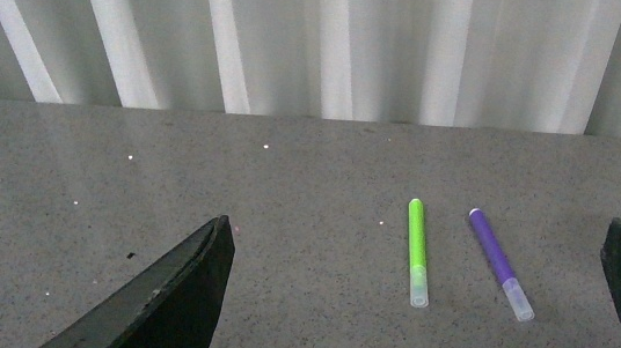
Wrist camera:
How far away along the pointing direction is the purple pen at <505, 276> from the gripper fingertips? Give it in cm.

22.7cm from the fingertips.

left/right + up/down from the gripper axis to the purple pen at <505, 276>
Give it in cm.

Needs 11.6cm to the right and 25.3cm down to point at the purple pen at <505, 276>.

